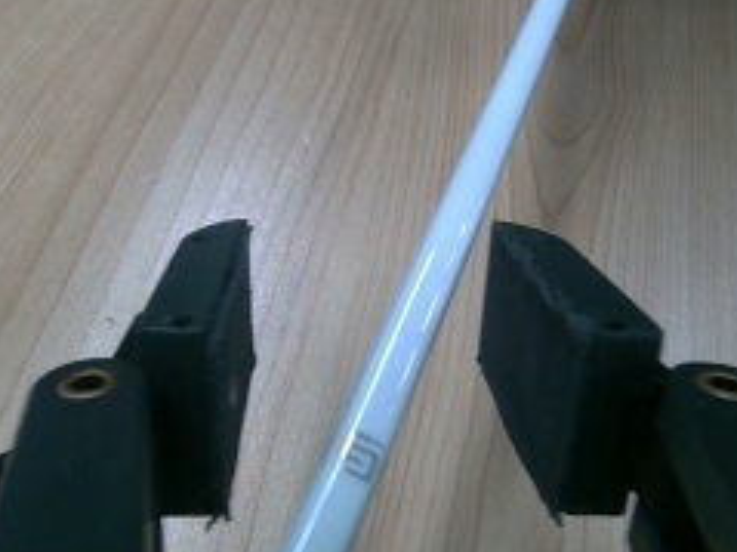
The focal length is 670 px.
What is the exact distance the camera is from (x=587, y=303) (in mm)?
81

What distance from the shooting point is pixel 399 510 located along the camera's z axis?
0.485 ft

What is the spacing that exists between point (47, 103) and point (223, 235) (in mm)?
134

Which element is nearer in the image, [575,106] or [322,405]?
[322,405]

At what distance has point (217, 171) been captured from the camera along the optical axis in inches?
7.51

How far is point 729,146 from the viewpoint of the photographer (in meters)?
0.214

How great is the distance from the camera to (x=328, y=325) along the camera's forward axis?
169 mm

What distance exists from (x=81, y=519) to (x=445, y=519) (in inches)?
4.20

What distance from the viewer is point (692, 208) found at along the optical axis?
0.200m

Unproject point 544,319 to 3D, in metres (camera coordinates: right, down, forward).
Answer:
(0.022, 0.005, 0.085)

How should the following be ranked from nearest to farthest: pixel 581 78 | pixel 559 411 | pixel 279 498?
pixel 559 411
pixel 279 498
pixel 581 78

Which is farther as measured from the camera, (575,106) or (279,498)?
(575,106)

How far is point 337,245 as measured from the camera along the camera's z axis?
182 mm

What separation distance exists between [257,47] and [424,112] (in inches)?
2.33

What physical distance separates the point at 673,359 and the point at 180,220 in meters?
0.134

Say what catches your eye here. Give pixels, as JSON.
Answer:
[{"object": "stick", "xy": [476, 180]}]

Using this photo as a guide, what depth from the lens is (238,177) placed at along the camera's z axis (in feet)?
0.624

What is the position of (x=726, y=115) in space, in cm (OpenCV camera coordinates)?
(11.4, -5.1, 22.1)
